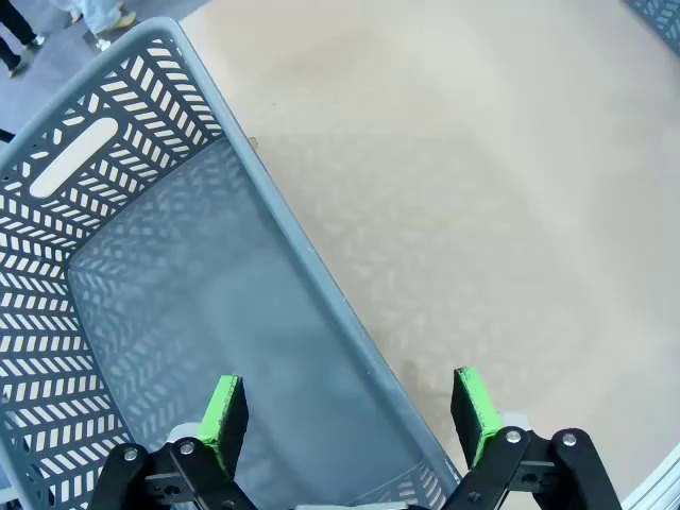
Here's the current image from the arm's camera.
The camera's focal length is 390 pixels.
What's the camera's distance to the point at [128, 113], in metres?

Looks like 0.208 m.

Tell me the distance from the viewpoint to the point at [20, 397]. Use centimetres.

Approximately 17.3 cm.

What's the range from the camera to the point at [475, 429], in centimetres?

9.8 cm or so.

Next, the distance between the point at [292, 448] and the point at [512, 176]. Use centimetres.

Close to 24.2 cm.

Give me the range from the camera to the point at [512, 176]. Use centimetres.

Roughly 25.0 cm from the viewpoint.

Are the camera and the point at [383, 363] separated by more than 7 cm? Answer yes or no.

yes

